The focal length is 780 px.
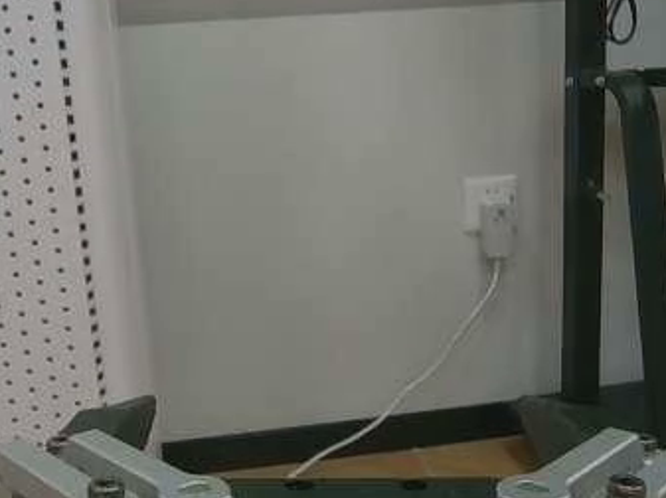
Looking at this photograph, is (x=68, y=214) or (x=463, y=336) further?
(x=463, y=336)

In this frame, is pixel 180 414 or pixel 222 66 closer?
pixel 222 66

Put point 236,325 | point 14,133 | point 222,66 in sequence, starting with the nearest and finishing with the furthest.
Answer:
point 14,133
point 222,66
point 236,325

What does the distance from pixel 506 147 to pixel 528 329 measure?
299 mm

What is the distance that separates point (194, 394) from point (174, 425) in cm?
5.9

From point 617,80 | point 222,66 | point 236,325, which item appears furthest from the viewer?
point 236,325

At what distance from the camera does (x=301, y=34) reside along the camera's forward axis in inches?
43.60

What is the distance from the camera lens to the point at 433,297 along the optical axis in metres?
1.234

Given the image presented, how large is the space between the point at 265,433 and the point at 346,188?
16.01 inches

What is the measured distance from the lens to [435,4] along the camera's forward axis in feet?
3.714

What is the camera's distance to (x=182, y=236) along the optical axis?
114.1cm

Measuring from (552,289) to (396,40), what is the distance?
18.53 inches

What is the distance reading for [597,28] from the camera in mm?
1037

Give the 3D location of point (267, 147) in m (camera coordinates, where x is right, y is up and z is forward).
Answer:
(-0.097, 0.150, 1.135)

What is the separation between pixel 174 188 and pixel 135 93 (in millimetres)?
148

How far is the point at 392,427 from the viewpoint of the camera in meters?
1.265

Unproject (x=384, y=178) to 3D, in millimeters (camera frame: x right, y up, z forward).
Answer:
(76, 106, 1177)

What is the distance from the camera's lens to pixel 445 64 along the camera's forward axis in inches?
45.46

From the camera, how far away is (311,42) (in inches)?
43.80

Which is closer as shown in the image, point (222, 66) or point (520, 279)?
point (222, 66)

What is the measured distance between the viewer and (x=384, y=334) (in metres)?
1.233

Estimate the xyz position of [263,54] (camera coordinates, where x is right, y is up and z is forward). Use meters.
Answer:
(-0.100, 0.279, 1.104)

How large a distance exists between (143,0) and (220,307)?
1.500 feet
